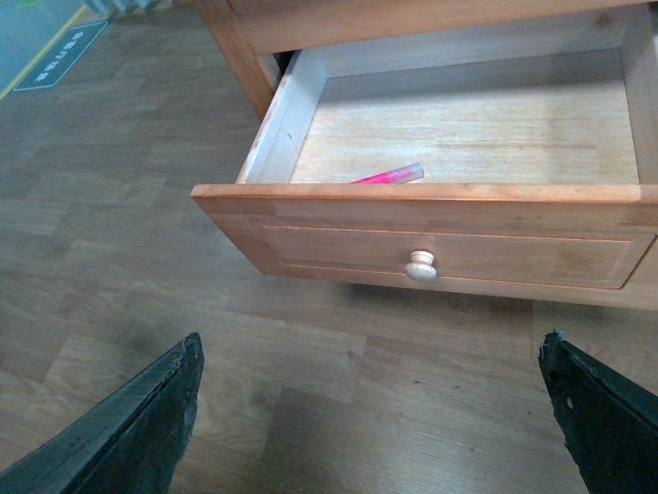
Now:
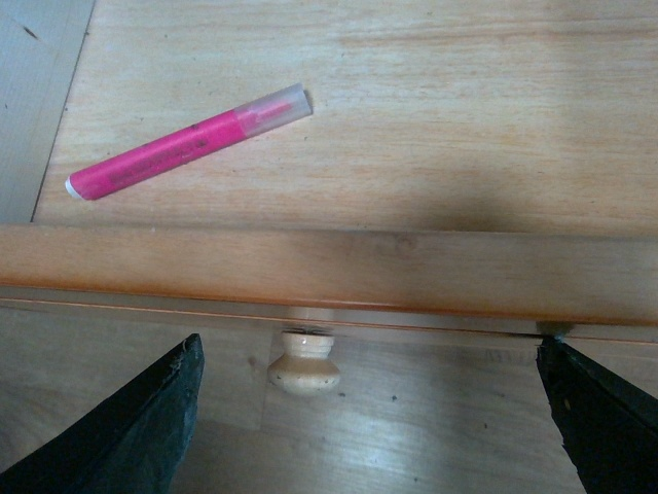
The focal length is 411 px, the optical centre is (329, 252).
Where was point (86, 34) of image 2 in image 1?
[306, 138]
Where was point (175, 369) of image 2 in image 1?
on the gripper
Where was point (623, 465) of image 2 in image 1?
on the gripper
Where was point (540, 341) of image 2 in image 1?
on the gripper
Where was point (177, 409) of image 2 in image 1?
on the gripper
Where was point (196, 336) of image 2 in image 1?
on the gripper
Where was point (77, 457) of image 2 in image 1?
on the gripper
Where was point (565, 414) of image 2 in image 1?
on the gripper
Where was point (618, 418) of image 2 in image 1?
on the gripper
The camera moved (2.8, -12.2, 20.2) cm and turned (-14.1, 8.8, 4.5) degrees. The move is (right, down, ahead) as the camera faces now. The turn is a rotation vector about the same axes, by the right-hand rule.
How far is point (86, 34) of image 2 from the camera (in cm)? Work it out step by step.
Same point in image 1: (306, 138)
Lens distortion: small
Without the rotation = (306, 138) rotated by (14.1, -8.8, -4.5) degrees = (221, 19)
Shift in x = 221 − 86 = 135 px
Pixels from centre = 221 − 329 = -108 px
Depth = (focal length × move right − pixels from centre × move ahead) ÷ shift = (411 × 2.8 − (-108) × 20.2) ÷ 135 = (1150.8 − (-2181.6)) ÷ 135 = 3332.4 ÷ 135 = 24.7 cm
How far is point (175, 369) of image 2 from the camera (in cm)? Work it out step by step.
Same point in image 1: it moves with the camera, so can't triangulate
Estimated depth ≈ 8.3 cm
